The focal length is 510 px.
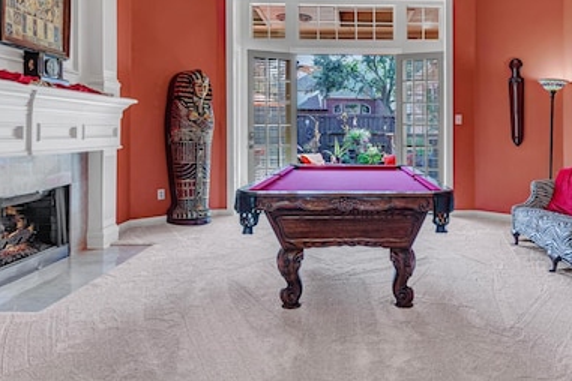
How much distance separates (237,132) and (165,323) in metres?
3.75

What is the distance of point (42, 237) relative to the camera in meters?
4.59

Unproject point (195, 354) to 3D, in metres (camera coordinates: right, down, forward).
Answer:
(-0.41, 0.77, 2.60)

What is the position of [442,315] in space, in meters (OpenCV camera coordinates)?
(0.91, 0.72, 2.93)

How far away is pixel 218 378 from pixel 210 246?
255 cm

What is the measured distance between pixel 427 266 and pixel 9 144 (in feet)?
10.0

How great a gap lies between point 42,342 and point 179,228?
113 inches

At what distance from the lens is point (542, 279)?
354 centimetres

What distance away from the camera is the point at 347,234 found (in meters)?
2.96

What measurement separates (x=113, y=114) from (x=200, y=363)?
3218 mm

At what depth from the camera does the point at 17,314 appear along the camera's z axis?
331 centimetres

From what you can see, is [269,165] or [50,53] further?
[269,165]

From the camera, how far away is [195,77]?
5.75m

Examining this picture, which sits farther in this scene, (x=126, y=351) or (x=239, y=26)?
(x=239, y=26)

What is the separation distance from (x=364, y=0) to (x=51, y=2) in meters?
3.53

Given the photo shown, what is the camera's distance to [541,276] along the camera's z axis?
3.61m

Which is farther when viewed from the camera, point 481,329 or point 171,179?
point 171,179

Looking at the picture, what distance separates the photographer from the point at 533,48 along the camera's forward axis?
538 cm

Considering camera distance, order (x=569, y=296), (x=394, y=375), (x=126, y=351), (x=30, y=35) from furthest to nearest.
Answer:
(x=30, y=35)
(x=569, y=296)
(x=126, y=351)
(x=394, y=375)

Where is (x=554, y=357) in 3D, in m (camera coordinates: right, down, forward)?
(1.27, 0.79, 2.34)

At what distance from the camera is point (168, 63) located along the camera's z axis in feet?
19.4

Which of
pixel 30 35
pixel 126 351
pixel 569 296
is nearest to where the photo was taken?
pixel 126 351

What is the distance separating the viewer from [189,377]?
7.78 ft
